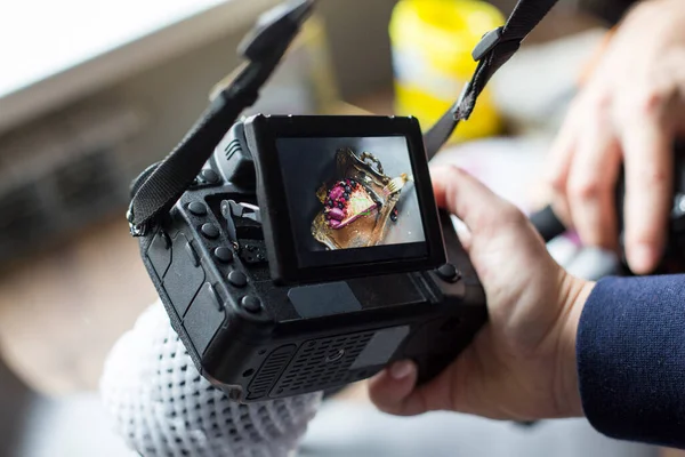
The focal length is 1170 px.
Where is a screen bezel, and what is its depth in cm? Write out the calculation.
Position in the image: (279, 206)
Edge pixels: (247, 142), (443, 251)
Size in the image = sqrt((443 - 247)^2 + (251 - 142)^2) = 224 px
Physical size: about 9.3 cm
Distance from the camera = focal length * physical size / size in the image = 1170 * 9.3 / 224 = 48.6 cm
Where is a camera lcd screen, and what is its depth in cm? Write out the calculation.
Position in the image: (345, 195)
Edge pixels: (249, 147), (443, 246)
Size in the image = sqrt((443 - 249)^2 + (246 - 147)^2) = 218 px
Physical size: about 9.3 cm
Distance from the camera = focal length * physical size / size in the image = 1170 * 9.3 / 218 = 49.9 cm
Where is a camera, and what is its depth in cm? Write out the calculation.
Position in the image: (312, 259)
Edge pixels: (144, 259), (466, 256)
Size in the image = sqrt((466 - 144)^2 + (259 - 256)^2) = 322 px
Physical size: about 13.8 cm
Distance from the camera = focal length * physical size / size in the image = 1170 * 13.8 / 322 = 50.1 cm
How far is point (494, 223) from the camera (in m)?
0.603
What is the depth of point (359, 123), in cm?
50.3
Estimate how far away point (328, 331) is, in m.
0.493
